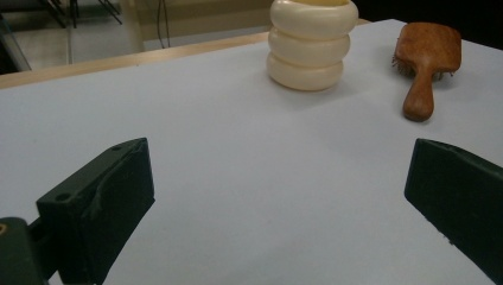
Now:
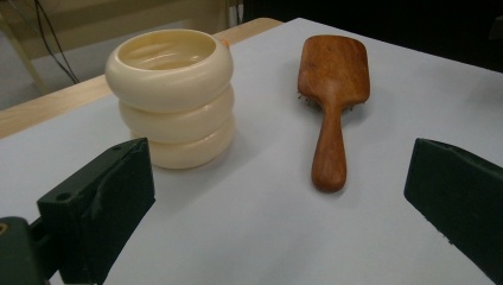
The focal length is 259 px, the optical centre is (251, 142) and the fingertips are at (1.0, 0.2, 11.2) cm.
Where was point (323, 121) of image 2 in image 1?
[416, 78]
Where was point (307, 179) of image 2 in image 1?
[398, 111]
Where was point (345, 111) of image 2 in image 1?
[435, 77]
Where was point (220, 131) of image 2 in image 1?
[333, 67]
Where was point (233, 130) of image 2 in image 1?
[340, 74]
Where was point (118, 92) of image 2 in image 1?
[277, 19]
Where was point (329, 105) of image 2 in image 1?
[422, 67]
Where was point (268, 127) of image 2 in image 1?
[366, 81]
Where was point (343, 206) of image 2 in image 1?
[428, 130]
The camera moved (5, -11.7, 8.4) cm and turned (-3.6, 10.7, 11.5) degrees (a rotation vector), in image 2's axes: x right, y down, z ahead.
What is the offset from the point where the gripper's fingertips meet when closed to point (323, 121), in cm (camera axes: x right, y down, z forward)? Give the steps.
Match in image 1: (416, 78)
Lens distortion: small
Without the rotation = (416, 78) rotated by (3.6, -10.7, -11.5) degrees = (341, 42)
Shift in y = 42 - 121 = -79 px
Pixels from centre = 42 - 142 = -100 px
Depth = (focal length * move down - pixels from centre * move ahead) / shift = (259 * (-11.7) - (-100) * 8.4) / (-79) = (-3030.3 - (-840)) / (-79) = -2190.3 / (-79) = 27.7 cm
Right of the camera = (x - centre x) * depth / focal length = (323 - 251) * 27.7 / 259 = 7.7 cm
Down from the camera = (y - centre y) * depth / focal length = (121 - 142) * 27.7 / 259 = -2.2 cm
From the fingertips = (right, down, depth) - fingertips = (7.7, -2.2, 27.7) - (1.0, 0.2, 11.2) = (6.7, -2.4, 16.5) cm
Is that point where the fingertips would close? no
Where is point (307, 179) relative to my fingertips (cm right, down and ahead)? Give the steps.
Match in image 1: (398, 111)
Lens distortion: small
Without the rotation = (398, 111) rotated by (3.6, -10.7, -11.5) degrees = (331, 75)
Shift in y = 75 - 179 = -104 px
Pixels from centre = 75 - 142 = -67 px
Depth = (focal length * move down - pixels from centre * move ahead) / shift = (259 * (-11.7) - (-67) * 8.4) / (-104) = (-3030.3 - (-562.8)) / (-104) = -2467.5 / (-104) = 23.7 cm
Right of the camera = (x - centre x) * depth / focal length = (307 - 251) * 23.7 / 259 = 5.1 cm
Down from the camera = (y - centre y) * depth / focal length = (179 - 142) * 23.7 / 259 = 3.4 cm
From the fingertips = (right, down, depth) - fingertips = (5.1, 3.4, 23.7) - (1.0, 0.2, 11.2) = (4.1, 3.2, 12.5) cm
Is that point where the fingertips would close? no
